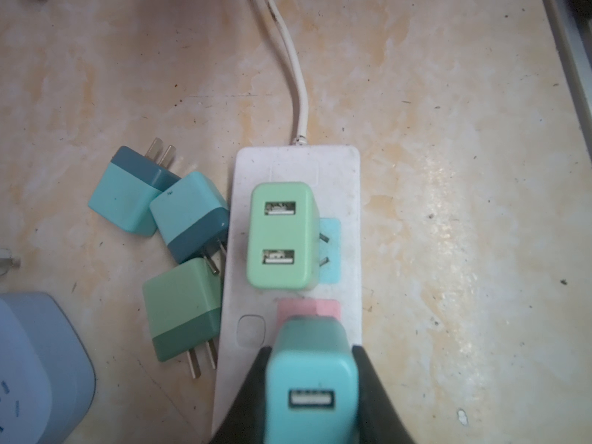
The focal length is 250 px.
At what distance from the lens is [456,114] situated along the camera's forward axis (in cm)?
17.0

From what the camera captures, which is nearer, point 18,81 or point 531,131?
point 531,131

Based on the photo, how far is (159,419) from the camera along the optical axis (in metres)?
0.167

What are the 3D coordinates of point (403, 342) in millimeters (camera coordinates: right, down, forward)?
(67, 70, 151)

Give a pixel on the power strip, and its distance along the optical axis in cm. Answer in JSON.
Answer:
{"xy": [297, 165], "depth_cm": 15.0}

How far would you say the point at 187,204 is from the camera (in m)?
0.162

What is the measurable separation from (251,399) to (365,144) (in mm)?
159

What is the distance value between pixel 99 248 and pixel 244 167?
132 mm

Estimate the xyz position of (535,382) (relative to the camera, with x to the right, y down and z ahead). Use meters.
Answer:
(0.138, 0.086, 0.136)

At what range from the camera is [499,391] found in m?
0.138

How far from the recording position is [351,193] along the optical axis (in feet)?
0.466

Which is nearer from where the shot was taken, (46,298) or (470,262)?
(470,262)

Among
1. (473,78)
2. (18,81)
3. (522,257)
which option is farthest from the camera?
(18,81)

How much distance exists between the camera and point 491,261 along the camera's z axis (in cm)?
15.0

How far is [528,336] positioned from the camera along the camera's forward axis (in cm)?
14.0

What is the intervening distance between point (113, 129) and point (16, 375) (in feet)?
0.542

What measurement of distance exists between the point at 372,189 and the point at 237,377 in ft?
0.439

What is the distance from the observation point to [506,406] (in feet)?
0.446

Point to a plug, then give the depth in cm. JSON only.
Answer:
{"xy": [312, 384], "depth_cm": 6.8}
